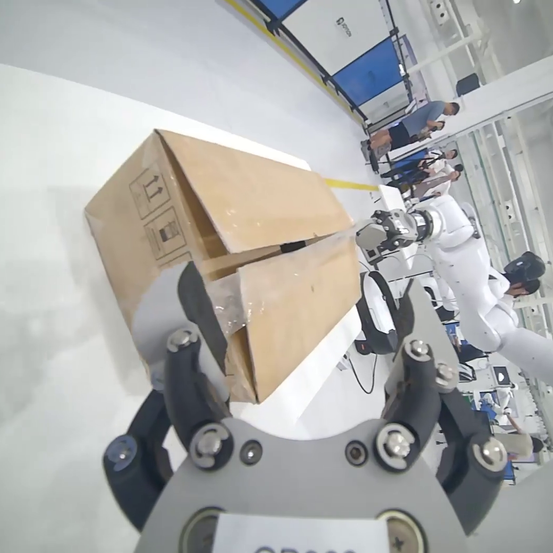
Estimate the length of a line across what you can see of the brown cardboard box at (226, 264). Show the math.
True size: about 25.9 cm
Edges: (122, 166), (314, 346)
Size in the image = sqrt((314 - 122)^2 + (346 - 166)^2) = 263 px
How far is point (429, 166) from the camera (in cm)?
436.1
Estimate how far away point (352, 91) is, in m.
3.96
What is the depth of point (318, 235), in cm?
31.4
